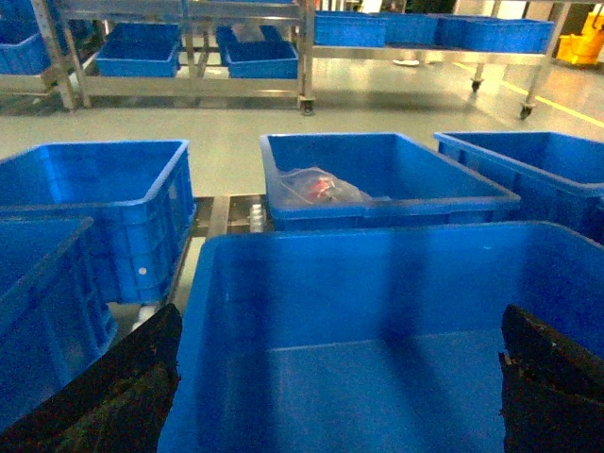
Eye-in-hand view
The distance from the camera to the spot at (581,303) is 0.418 m.
Between the spot at (327,278) and the spot at (198,229), the one that lies farther from the camera is the spot at (198,229).
Ranking the spot at (320,429) and the spot at (152,260) by depth, the farther comes out as the spot at (152,260).
